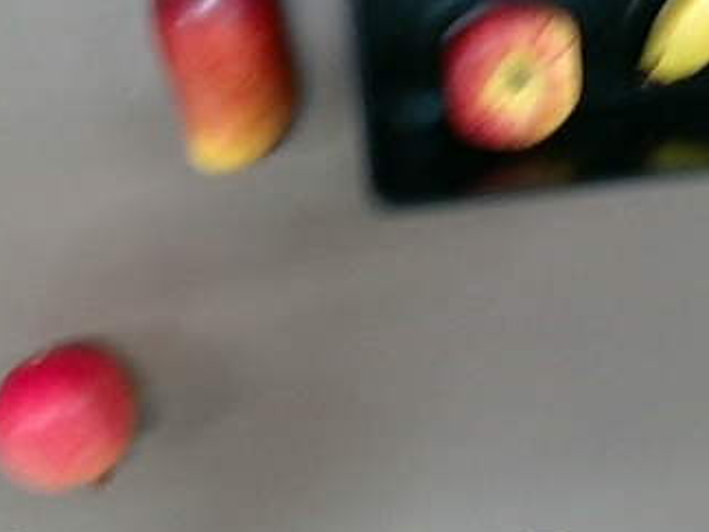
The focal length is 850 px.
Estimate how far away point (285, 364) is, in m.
0.516
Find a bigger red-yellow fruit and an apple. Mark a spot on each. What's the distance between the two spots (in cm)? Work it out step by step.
Bigger red-yellow fruit: pixel (217, 18), depth ≈ 38.2 cm
Apple: pixel (513, 62), depth ≈ 38.9 cm
Gap across the image ≈ 13.6 cm
Depth gap = 38.9 - 38.2 = 0.7 cm
Total distance = sqrt(gap across the image^2 + depth gap^2) = sqrt(13.6^2 + 0.7^2) = 13.6 cm
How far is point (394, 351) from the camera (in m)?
0.514
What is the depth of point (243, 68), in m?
0.394
